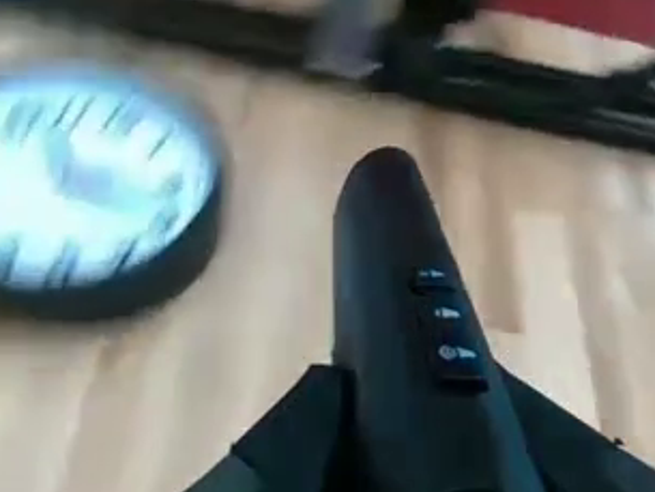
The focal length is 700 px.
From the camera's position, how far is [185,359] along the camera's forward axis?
40.8cm

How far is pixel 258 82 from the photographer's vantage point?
2.011 feet

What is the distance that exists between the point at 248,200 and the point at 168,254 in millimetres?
92

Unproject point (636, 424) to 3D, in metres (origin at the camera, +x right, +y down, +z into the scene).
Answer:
(0.208, 0.120, 0.456)

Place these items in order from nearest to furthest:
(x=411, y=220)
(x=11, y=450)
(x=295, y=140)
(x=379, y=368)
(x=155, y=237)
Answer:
(x=379, y=368)
(x=411, y=220)
(x=11, y=450)
(x=155, y=237)
(x=295, y=140)

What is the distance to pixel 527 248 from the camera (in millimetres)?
543

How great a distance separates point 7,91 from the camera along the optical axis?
1.657 ft

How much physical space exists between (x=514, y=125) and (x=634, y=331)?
0.23 metres

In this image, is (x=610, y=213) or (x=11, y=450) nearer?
(x=11, y=450)

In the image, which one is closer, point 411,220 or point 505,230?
point 411,220

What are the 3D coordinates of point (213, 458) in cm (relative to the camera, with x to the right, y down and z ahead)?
(-6.1, 11.5, 37.1)

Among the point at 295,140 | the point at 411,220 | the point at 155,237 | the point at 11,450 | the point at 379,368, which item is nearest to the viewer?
the point at 379,368

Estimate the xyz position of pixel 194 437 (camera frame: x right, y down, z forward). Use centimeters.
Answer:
(-7.2, 10.4, 37.6)

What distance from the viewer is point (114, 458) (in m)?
0.36

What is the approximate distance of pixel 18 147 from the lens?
18.67 inches

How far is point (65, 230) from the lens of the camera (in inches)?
17.06

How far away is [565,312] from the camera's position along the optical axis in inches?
20.00

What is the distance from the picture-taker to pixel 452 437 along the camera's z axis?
72 millimetres

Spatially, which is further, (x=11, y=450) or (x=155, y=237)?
(x=155, y=237)

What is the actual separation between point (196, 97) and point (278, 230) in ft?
0.52

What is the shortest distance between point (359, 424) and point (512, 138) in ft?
1.94

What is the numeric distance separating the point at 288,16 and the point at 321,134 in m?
0.17

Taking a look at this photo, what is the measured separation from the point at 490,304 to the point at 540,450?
1.422 ft
